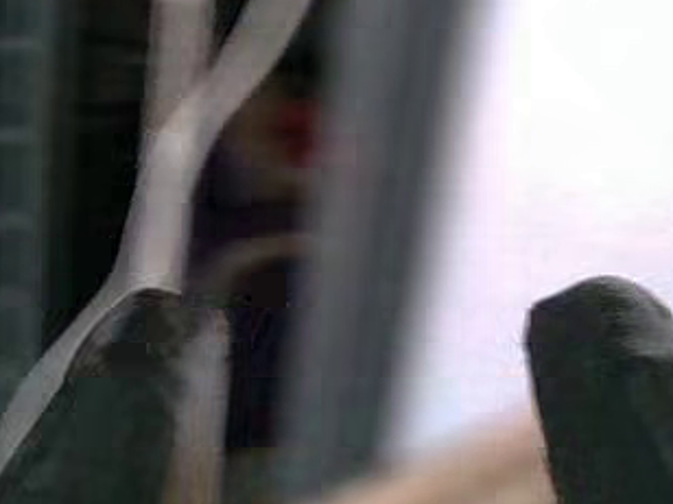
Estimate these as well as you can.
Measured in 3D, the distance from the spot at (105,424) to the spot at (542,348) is 0.05m.
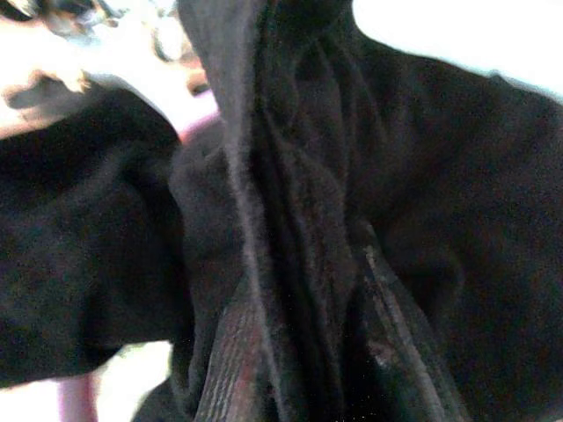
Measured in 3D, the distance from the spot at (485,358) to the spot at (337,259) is 0.06m.
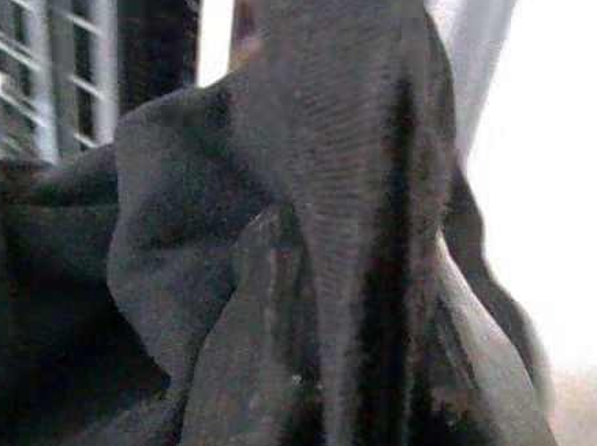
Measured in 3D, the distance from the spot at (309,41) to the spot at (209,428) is 0.04m.
